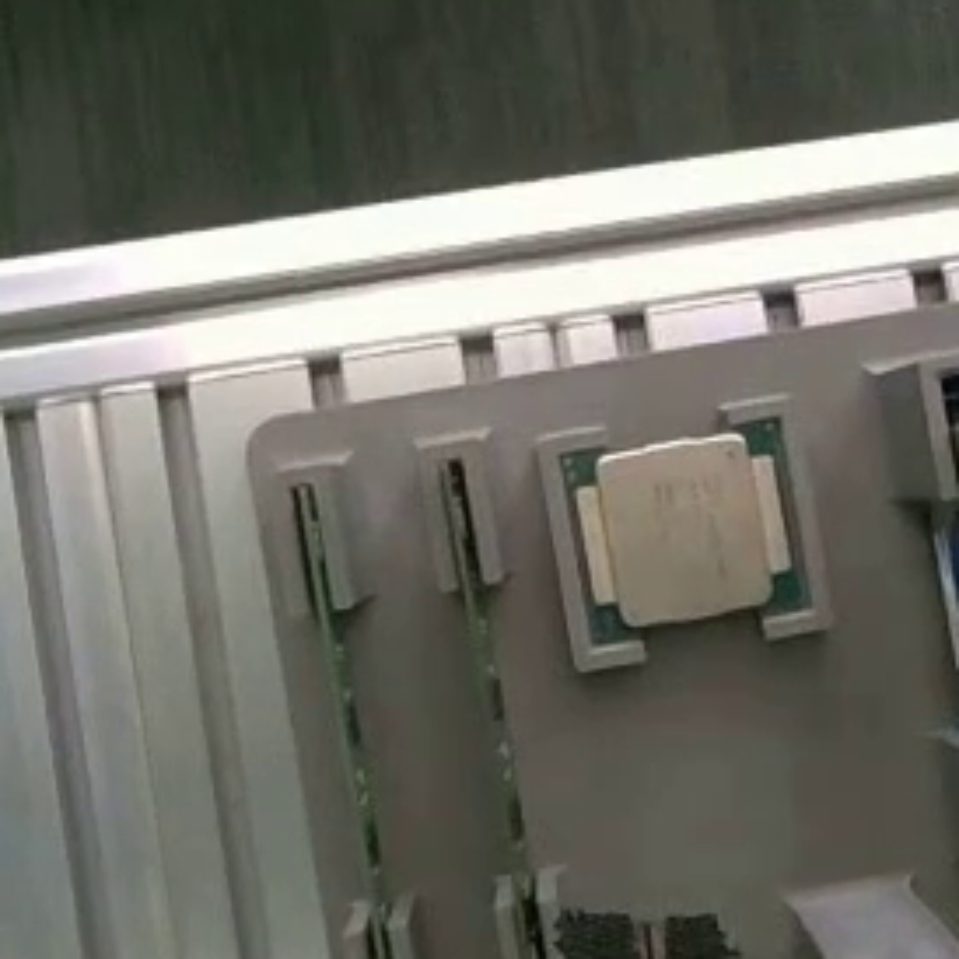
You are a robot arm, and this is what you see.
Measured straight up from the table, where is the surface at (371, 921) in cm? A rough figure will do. about 3 cm
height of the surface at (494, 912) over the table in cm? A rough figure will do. about 2 cm
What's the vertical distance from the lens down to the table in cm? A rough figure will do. about 36 cm
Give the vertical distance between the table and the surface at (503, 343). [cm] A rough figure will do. about 0 cm
